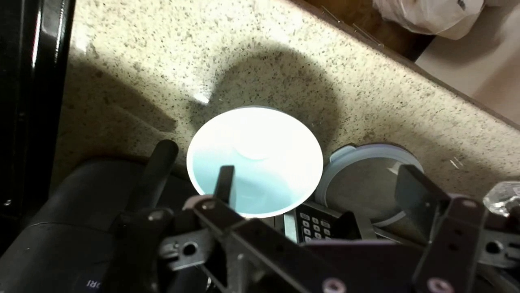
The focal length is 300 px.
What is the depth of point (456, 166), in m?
0.496
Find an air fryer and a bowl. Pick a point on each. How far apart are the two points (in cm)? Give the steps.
Air fryer: pixel (61, 244), depth: about 33.6 cm
Bowl: pixel (256, 158), depth: about 48.2 cm
Gap across the image: about 23.5 cm
Depth gap = 48.2 - 33.6 = 14.6 cm
Straight-line distance = sqrt(gap across the image^2 + depth gap^2) = sqrt(23.5^2 + 14.6^2) = 27.7 cm
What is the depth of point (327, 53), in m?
0.398
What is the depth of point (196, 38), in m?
0.390
